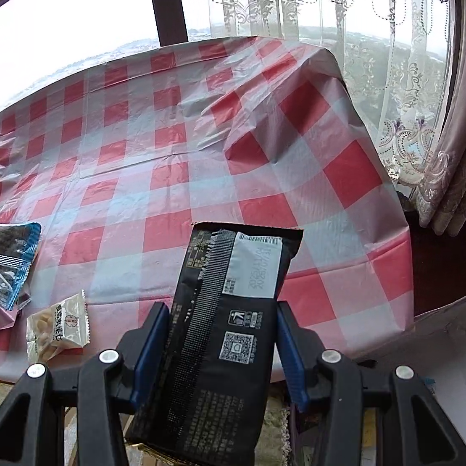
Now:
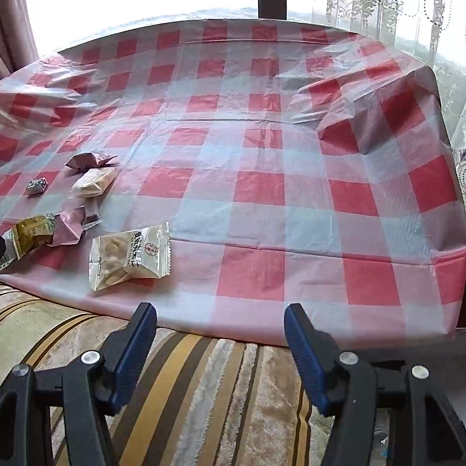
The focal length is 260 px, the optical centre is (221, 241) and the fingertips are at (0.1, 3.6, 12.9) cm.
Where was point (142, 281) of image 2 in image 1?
[72, 351]
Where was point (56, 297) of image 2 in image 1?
[9, 378]
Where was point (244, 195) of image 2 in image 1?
[153, 242]
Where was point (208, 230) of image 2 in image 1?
[122, 288]
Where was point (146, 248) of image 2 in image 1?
[66, 320]
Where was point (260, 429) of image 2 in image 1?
out of view
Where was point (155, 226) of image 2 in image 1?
[74, 295]
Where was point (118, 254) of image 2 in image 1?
[47, 329]
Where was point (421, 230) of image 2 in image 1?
[349, 227]
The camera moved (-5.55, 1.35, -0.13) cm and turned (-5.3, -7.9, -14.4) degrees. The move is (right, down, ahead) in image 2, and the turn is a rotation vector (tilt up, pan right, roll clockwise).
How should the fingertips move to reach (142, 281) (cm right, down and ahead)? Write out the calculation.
In image 1: (72, 351)
Lens distortion: too large to triangulate
Estimated depth ≈ 22.1 cm
Right of the camera ≈ -7.0 cm
Down from the camera ≈ 3.6 cm
From the fingertips = (right, down, depth) - fingertips = (-7.0, 3.6, 22.1) - (0.1, 3.6, 12.9) = (-7.1, 0.0, 9.2) cm
Between the fingers? no
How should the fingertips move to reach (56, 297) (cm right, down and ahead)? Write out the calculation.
In image 1: (9, 378)
Lens distortion: too large to triangulate
Estimated depth ≈ 20.4 cm
Right of the camera ≈ -15.4 cm
Down from the camera ≈ 5.3 cm
From the fingertips = (right, down, depth) - fingertips = (-15.4, 5.3, 20.4) - (0.1, 3.6, 12.9) = (-15.5, 1.7, 7.5) cm
Between the fingers? no
